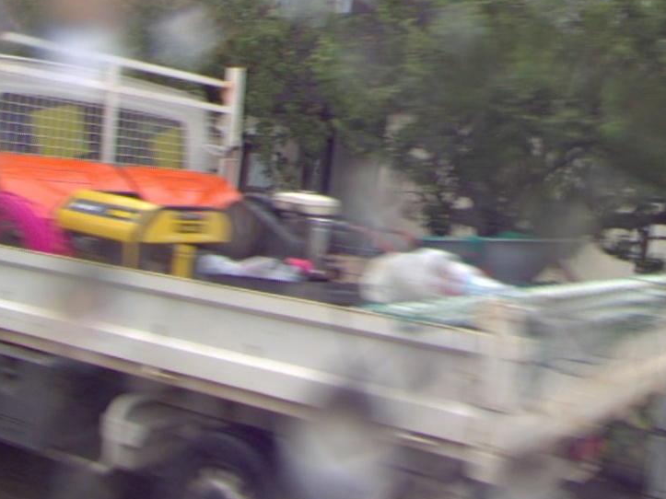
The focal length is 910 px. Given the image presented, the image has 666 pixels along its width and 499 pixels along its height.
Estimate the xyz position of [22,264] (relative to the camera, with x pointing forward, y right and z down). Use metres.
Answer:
(4.32, -1.37, 0.07)

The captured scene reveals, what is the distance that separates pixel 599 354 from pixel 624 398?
42 centimetres

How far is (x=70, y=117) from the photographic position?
17.1ft

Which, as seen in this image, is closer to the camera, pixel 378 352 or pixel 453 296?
pixel 378 352

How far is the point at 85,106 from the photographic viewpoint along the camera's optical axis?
524 centimetres

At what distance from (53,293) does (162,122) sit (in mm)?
1784

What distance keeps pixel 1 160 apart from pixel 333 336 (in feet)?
7.81

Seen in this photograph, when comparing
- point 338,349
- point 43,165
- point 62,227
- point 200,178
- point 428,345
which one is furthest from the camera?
point 200,178

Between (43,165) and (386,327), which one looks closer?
(386,327)

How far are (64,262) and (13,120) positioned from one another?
1191 mm

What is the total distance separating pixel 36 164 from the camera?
507 centimetres

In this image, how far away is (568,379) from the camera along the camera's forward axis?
320 centimetres

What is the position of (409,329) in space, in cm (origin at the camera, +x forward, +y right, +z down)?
(308, 27, 26)

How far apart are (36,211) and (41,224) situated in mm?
203

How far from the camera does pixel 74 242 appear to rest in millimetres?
4556

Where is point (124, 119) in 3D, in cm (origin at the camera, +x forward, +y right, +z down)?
(560, -121, -74)

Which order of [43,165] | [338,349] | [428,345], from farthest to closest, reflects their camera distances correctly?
[43,165] → [338,349] → [428,345]

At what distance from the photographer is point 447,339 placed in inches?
119

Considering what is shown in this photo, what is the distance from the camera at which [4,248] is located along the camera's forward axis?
4506 mm

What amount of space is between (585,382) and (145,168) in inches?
129

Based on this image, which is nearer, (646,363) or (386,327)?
(386,327)

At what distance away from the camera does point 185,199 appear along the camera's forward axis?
18.8 ft

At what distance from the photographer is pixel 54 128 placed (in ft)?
17.1
